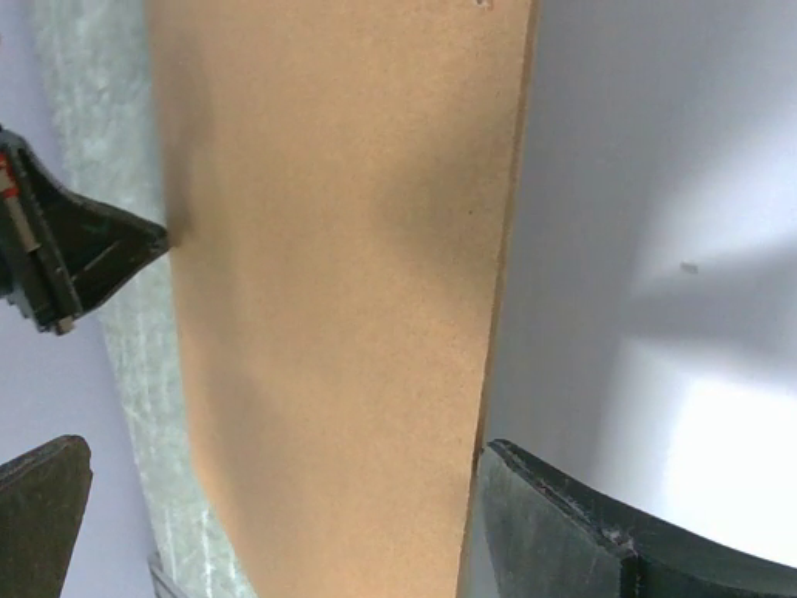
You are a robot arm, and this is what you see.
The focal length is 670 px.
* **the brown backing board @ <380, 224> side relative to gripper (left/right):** right
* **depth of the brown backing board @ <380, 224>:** 0.180 m
